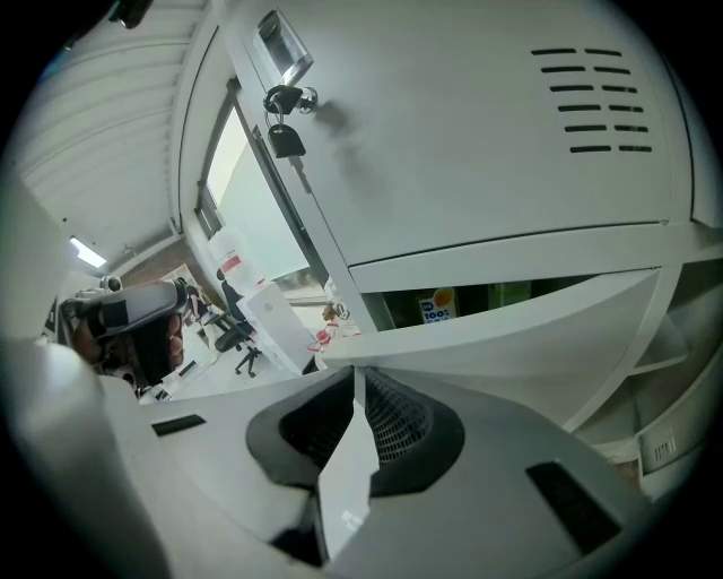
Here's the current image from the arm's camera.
1. Depth to the orange label near column 440, row 301, please. Round it.
It's 9 in away.
2. Depth reading at pixel column 285, row 339? Round it.
Roughly 48 in from the viewpoint.
3. From where this photo was taken, how far away is pixel column 275, row 239? Round it.
Pixel column 275, row 239 sits about 62 in away.
4. How far is the orange label near column 440, row 301 from pixel column 233, row 276? Round it.
~52 in
